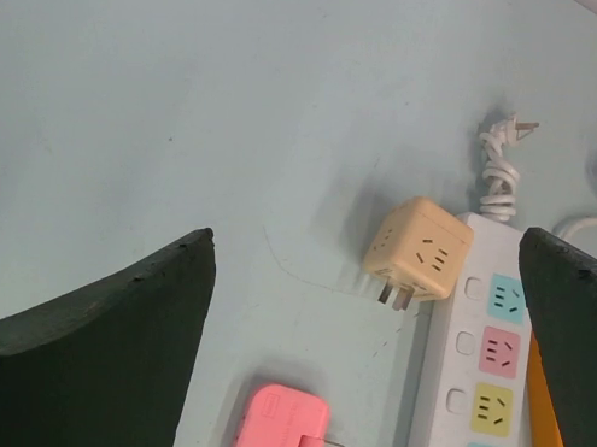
Operator: From the camera's viewpoint, should the beige cube plug at 415,256 be moved right or left to close the sideways gap to the pink plug at 280,439?
Robot: left
Operator: Would an arrow drawn from the gripper pointing away from the pink plug at 280,439 aim to the left or right?
Robot: right
